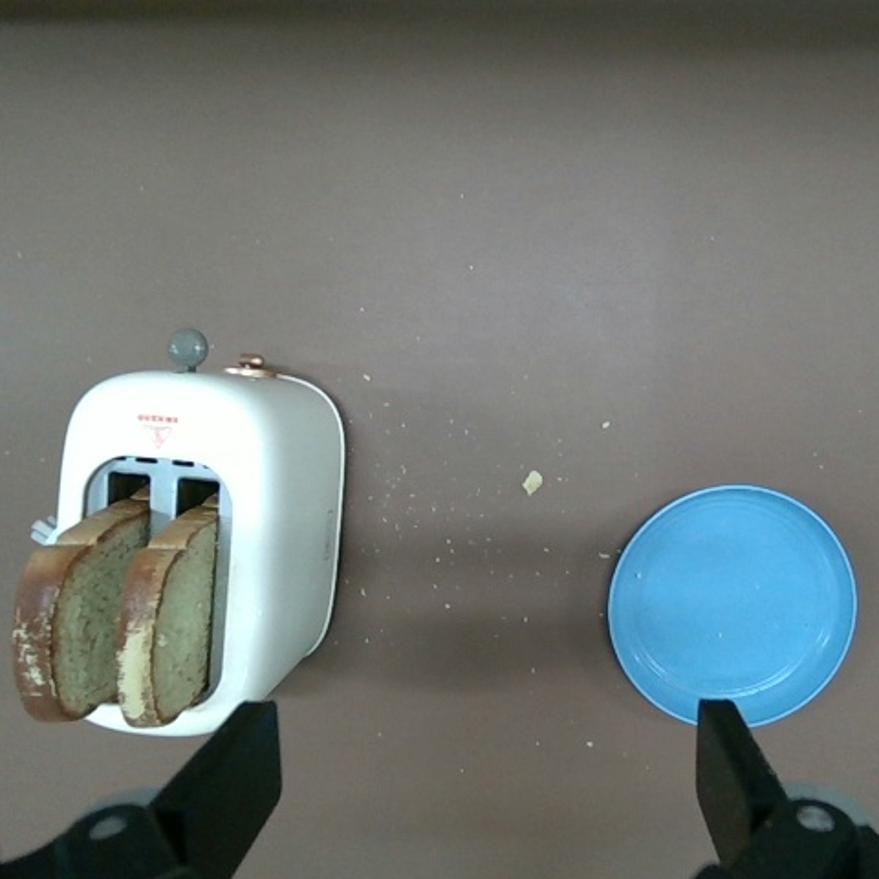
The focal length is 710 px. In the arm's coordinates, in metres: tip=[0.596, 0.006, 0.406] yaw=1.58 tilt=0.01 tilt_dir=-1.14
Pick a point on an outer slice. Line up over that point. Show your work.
Outer slice: at (165, 627)
Spot straight below the gripper: (529, 476)
Gap right in the image ≈ -0.184 m
Gap up in the image ≈ -0.046 m
Image right, in the arm's axes = (cos(yaw), sin(yaw)) = (cos(1.58), sin(1.58)) = (-0.009, 1.000)
Image up, in the arm's axes = (-sin(yaw), cos(yaw)) = (-1.000, -0.009)
Move = gap right · image right + gap up · image up = -0.184 · (-0.009, 1.000) + (-0.046) · (-1.000, -0.009) = (0.048, -0.184) m
New position = tip + move = (0.596, 0.006) + (0.048, -0.184) = (0.644, -0.178) m
Length of the move = √(0.048² + (-0.184)²) = 0.190 m
Lined up already (within 0.02 m)? 0.190 ≥ 0.02, so no
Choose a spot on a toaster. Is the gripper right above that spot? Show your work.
Toaster: at (246, 434)
Spot straight below the gripper: (529, 476)
Gap right in the image ≈ -0.163 m
Gap up in the image ≈ 0.048 m
Image right, in the arm's axes = (cos(yaw), sin(yaw)) = (cos(1.58), sin(1.58)) = (-0.009, 1.000)
Image up, in the arm's axes = (-sin(yaw), cos(yaw)) = (-1.000, -0.009)
Move = gap right · image right + gap up · image up = -0.163 · (-0.009, 1.000) + 0.048 · (-1.000, -0.009) = (-0.047, -0.163) m
New position = tip + move = (0.596, 0.006) + (-0.047, -0.163) = (0.549, -0.157) m
Length of the move = √((-0.047)² + (-0.163)²) = 0.170 m
Lined up (within 0.02 m)? 0.170 ≥ 0.02, so no
